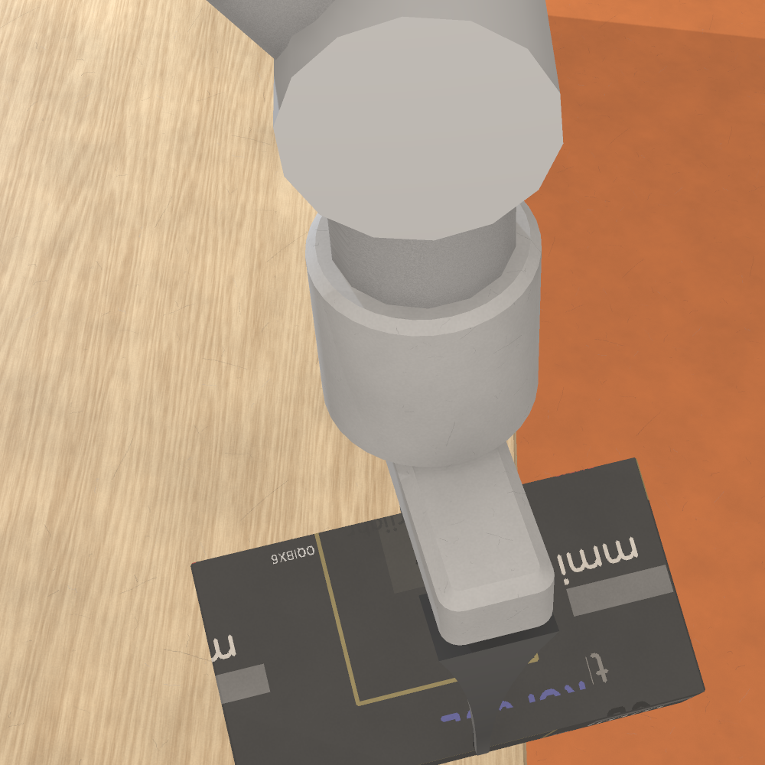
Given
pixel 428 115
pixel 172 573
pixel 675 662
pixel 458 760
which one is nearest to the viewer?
pixel 428 115

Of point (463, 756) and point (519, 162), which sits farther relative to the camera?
point (463, 756)

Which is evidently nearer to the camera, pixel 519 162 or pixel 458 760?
pixel 519 162

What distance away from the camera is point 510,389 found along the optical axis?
1.601 feet

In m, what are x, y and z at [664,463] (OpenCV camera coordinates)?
(0.287, 0.082, 1.765)

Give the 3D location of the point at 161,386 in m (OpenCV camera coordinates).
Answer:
(-0.118, 0.002, 0.927)

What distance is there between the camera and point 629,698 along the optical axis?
617 mm

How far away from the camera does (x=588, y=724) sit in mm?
640

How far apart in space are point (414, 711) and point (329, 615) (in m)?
0.045

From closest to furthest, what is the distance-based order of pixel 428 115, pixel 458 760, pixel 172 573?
pixel 428 115, pixel 458 760, pixel 172 573

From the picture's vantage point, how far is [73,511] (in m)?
0.866

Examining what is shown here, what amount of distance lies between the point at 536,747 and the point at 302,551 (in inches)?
37.55

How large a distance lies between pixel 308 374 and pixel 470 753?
0.354 meters

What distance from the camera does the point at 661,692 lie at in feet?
2.027

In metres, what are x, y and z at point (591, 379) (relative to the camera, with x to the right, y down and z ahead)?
(0.221, -0.004, 1.833)

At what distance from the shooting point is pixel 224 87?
109.9cm

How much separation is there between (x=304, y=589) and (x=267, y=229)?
0.429m

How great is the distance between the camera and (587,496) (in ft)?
2.088

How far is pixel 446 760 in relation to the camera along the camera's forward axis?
2.051 ft

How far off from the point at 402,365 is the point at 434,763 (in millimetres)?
219

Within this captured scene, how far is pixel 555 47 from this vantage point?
87.10 inches

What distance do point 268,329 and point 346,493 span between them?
12.0cm
